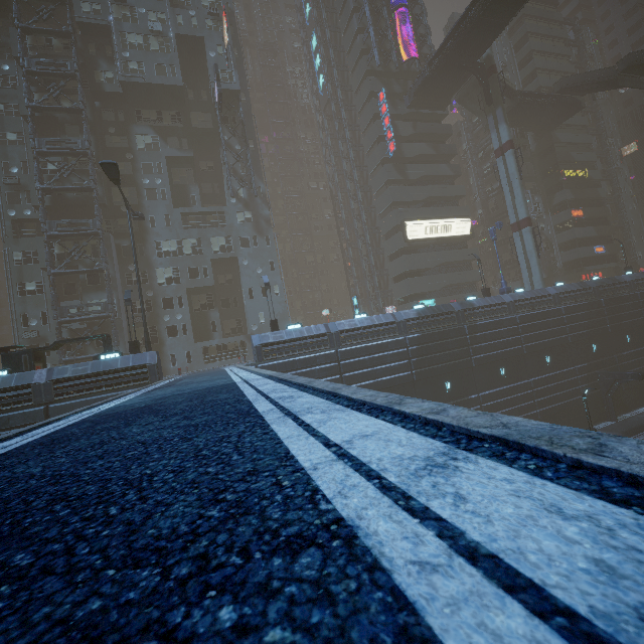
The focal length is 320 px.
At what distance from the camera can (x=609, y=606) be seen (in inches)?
24.0

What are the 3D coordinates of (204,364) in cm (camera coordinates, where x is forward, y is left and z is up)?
(3447, 1255, -458)

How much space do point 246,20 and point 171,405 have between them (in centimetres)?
9099

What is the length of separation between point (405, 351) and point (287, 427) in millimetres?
24394

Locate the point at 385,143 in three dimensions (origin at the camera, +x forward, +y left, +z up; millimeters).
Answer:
(41688, -8272, 23124)

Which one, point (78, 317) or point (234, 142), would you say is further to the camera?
point (234, 142)

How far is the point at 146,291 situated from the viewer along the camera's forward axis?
110 ft

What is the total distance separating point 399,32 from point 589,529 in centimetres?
6106

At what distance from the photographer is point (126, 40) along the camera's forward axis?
3306cm

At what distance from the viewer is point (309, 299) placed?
65.0 metres

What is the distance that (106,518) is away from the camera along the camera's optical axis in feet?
4.62

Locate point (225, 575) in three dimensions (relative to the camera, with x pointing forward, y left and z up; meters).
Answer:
(0.90, 0.27, -0.70)

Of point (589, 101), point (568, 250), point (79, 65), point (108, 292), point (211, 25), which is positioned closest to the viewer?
point (108, 292)

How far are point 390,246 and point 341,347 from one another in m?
23.1

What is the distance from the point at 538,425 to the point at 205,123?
45.5 metres

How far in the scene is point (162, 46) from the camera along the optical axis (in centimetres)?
3409

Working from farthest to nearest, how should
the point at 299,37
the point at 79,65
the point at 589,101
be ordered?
the point at 299,37 → the point at 589,101 → the point at 79,65

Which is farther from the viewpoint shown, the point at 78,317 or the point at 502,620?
the point at 78,317

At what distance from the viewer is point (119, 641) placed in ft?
2.42

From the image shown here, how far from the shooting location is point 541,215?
1884 inches

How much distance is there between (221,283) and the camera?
40.5m

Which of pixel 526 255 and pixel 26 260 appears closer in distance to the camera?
pixel 26 260

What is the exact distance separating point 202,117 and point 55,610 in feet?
151
